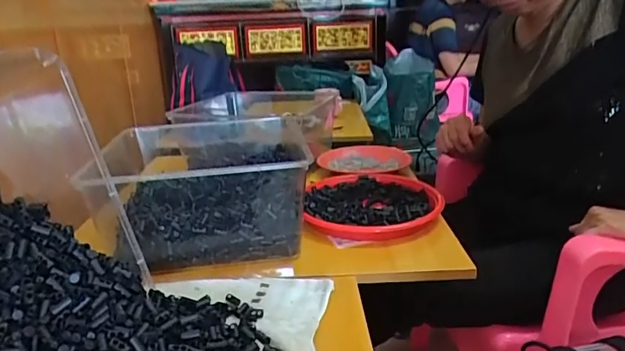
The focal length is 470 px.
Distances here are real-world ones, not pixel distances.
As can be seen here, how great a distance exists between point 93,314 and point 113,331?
2.6 cm

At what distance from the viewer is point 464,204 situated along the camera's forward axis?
768 mm

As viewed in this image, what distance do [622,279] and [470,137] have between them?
0.323m

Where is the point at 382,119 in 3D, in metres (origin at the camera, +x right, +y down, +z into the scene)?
(0.269, -0.214, 1.807)

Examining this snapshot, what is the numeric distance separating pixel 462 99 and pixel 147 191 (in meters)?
2.003

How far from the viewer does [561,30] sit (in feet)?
2.550

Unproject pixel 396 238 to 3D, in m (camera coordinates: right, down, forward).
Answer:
(0.120, 0.091, 0.674)

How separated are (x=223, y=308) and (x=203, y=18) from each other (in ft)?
7.072

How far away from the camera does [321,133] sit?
51.42 inches

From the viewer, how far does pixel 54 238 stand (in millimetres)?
469

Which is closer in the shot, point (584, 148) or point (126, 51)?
point (584, 148)

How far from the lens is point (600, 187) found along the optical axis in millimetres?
769

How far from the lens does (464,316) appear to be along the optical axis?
2.549 feet

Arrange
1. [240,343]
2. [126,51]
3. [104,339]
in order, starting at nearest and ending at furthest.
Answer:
[104,339] → [240,343] → [126,51]

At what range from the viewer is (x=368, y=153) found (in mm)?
1056

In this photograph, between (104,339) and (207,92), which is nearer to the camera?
(104,339)

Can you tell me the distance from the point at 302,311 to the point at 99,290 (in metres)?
0.213

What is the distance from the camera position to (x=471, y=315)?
77.6 cm

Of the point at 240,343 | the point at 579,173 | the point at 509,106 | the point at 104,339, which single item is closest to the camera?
the point at 104,339

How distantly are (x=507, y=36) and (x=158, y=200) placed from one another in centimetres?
69.0

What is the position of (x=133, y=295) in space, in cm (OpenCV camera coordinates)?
(-17.6, 11.8, 46.3)

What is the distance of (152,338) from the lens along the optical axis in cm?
42.5

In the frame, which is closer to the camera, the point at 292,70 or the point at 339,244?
the point at 339,244
